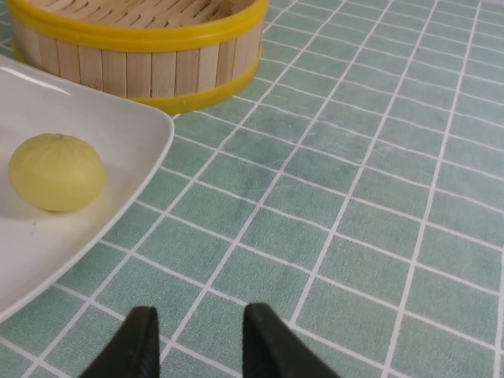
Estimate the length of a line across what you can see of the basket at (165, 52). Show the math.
Actual span ≈ 20.6 cm
Edges: (16, 57), (260, 57)
Span in the image = 260 − 16 = 244 px
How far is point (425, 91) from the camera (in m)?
0.46
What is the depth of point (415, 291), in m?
0.28
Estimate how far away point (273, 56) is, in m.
0.49
